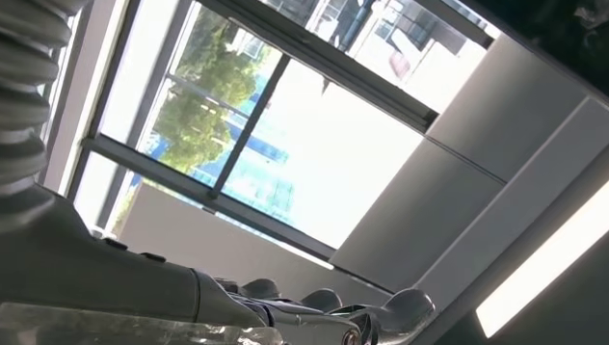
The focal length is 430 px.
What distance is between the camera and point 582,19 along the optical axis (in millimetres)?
378

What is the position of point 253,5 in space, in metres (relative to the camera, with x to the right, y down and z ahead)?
(-0.309, -1.035, 2.733)

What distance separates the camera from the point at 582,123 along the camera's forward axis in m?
2.479

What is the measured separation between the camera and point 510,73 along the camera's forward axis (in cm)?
255.8

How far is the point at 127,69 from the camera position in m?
2.988

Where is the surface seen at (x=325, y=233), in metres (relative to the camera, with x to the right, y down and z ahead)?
(0.166, 0.478, 3.345)

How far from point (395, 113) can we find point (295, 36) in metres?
0.815

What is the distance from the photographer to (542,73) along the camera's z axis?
2.511m

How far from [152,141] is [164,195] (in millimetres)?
400

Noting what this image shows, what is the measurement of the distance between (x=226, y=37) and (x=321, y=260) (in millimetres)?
1748

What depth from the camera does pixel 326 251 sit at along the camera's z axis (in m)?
3.374

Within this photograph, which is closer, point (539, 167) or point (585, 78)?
point (585, 78)

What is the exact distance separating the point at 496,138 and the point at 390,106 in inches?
28.26

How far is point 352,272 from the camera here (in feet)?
11.032

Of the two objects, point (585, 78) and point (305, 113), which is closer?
point (585, 78)

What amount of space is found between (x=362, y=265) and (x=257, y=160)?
1.144 meters

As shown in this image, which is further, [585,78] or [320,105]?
[320,105]

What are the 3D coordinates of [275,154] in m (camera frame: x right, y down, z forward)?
(-0.206, -0.126, 3.134)

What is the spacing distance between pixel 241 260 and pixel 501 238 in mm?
1928

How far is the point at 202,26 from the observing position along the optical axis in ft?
9.233

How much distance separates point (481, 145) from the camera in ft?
9.150
